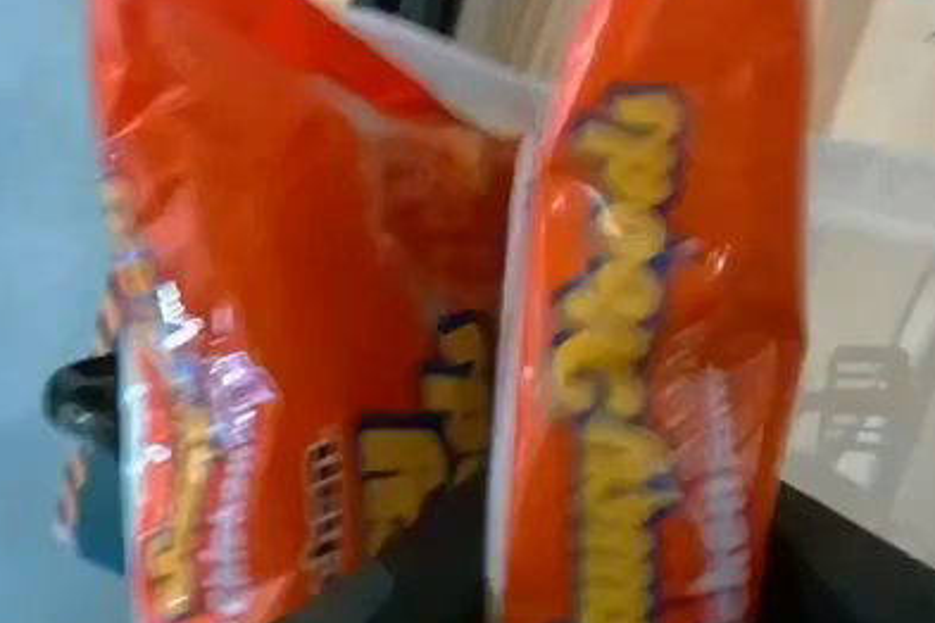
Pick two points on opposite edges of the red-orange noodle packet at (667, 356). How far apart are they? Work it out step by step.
Physical size: about 2.5 cm
Endpoints: (514, 346), (799, 366)
Apparent size = sqrt((799 - 514)^2 + (366 - 346)^2) = 286 px
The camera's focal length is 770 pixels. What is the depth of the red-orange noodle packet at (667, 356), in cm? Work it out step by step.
Distance from the camera = focal length * physical size / apparent size = 770 * 2.5 / 286 = 6.7 cm
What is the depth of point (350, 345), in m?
0.10
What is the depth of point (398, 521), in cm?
9.7
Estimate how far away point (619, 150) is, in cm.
6.5
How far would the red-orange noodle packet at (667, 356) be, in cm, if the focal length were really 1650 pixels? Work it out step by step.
Distance from the camera = focal length * physical size / apparent size = 1650 * 2.5 / 286 = 14.4 cm
